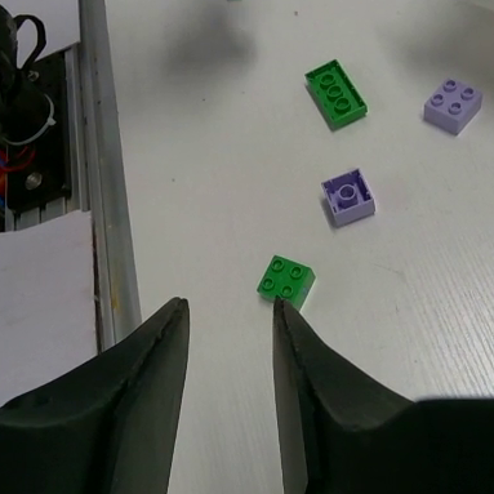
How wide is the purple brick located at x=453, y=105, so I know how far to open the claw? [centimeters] To fit around the purple brick located at x=453, y=105, the fingers should spread 3.4 centimeters.
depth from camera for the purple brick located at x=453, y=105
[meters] From the viewpoint of this photo, the purple brick located at x=453, y=105 is 0.389 meters away.
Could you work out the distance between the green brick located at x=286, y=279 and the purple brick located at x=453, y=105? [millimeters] The straight-line distance between the green brick located at x=286, y=279 and the purple brick located at x=453, y=105 is 187 millimeters.
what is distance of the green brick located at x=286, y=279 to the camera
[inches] From the viewpoint of this photo, the green brick located at x=286, y=279 is 14.8 inches away.
